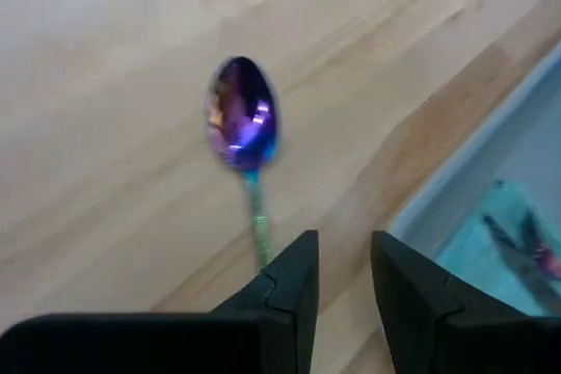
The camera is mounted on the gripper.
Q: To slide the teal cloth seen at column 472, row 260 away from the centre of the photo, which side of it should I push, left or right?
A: Left.
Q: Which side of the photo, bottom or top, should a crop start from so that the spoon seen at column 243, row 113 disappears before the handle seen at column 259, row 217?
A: Top.
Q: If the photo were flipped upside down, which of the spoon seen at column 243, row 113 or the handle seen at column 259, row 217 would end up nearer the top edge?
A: The handle.
